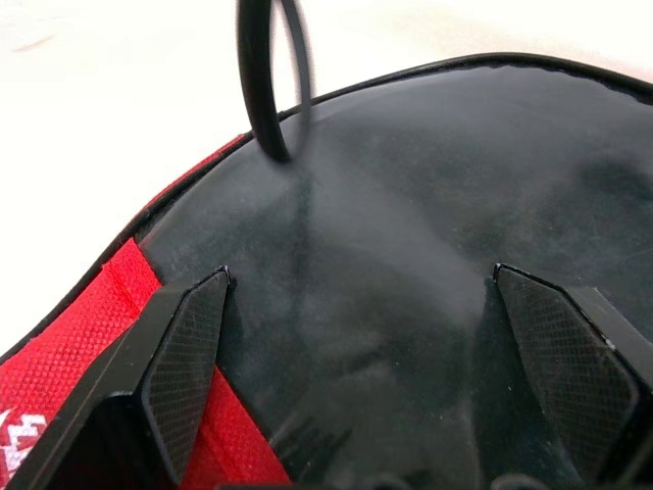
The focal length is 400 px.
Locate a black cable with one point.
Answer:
(267, 83)

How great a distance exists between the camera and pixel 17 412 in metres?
0.085

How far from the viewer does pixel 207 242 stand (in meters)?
0.110

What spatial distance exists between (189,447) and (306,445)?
0.024 m

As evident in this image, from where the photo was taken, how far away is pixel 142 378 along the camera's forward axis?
6.0cm

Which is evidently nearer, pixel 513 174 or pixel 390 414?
pixel 390 414

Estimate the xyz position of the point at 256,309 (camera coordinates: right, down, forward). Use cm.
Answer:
(-1.6, 1.6, 10.0)

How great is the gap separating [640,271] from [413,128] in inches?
2.96

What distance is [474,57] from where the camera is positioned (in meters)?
0.175

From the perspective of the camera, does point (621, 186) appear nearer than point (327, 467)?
No

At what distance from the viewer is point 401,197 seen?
11.8cm

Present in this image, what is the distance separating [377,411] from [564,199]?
0.083m

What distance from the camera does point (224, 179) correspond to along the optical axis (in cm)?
12.1

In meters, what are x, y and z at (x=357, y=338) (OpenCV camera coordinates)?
(0.009, 0.022, 0.096)

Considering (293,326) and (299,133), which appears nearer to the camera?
(293,326)

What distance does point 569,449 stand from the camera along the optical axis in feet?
0.237

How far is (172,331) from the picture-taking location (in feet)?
0.228

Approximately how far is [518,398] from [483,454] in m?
0.015
